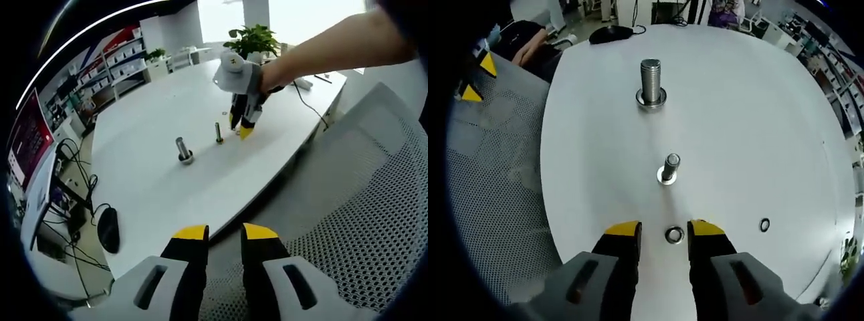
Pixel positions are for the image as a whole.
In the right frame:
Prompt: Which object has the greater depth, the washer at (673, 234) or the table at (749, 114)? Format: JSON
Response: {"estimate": "table"}

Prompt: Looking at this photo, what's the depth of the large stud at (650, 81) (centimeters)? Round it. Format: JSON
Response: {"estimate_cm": 12}

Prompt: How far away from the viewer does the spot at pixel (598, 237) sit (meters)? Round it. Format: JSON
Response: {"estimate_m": 0.13}

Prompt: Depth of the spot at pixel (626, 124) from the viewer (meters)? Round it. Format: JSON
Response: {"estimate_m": 0.16}

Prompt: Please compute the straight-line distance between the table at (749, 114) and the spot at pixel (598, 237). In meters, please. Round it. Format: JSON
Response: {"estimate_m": 0.26}

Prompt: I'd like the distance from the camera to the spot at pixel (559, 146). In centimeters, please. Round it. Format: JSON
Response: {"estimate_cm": 15}

